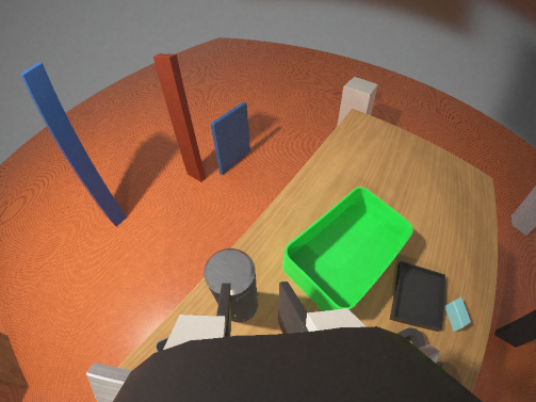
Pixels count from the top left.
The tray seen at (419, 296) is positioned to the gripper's right.
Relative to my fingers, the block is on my right.
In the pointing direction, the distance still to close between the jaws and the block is 12.4 centimeters.
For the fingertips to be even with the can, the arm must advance 11.1 centimeters.
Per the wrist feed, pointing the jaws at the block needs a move down.
